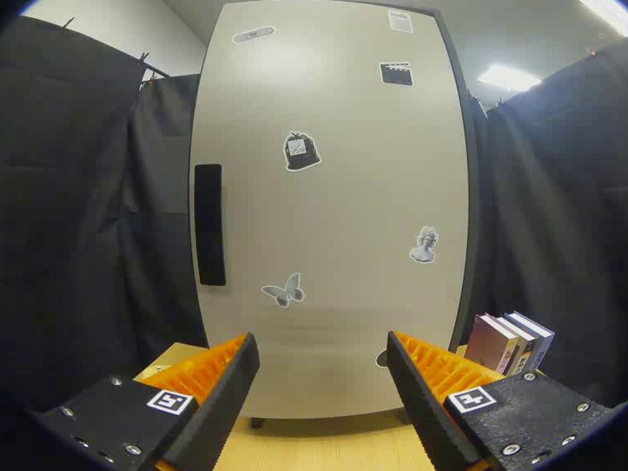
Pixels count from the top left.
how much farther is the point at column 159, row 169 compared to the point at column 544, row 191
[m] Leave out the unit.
0.236
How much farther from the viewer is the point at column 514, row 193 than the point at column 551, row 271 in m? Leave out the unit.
0.185
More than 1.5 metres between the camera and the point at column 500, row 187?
no
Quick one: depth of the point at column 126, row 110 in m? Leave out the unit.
0.865
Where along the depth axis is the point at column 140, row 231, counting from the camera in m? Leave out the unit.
0.899
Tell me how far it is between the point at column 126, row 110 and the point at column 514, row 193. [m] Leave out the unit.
1.682
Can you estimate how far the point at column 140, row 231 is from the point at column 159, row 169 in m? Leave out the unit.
0.288
